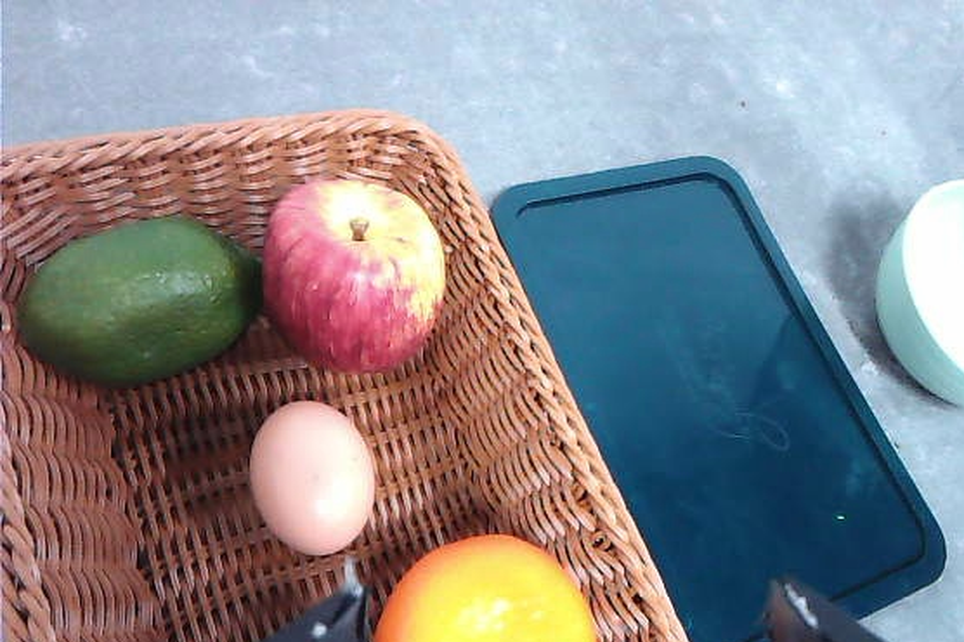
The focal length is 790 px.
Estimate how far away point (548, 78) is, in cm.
47.4
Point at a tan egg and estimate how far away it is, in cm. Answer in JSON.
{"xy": [314, 478], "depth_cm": 28.5}
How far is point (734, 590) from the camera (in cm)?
37.2
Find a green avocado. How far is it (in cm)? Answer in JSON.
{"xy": [130, 301], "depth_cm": 27.9}
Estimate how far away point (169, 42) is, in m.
0.401
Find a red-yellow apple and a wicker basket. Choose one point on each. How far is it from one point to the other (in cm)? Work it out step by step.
Red-yellow apple: at (351, 276), depth ~ 28.9 cm
Wicker basket: at (104, 174), depth ~ 30.2 cm
Gap across the image ~ 10.6 cm
Depth gap = 30.2 - 28.9 = 1.3 cm
Straight-line distance = sqrt(gap across the image**2 + depth gap**2) = sqrt(10.6**2 + 1.3**2) = 10.7 cm
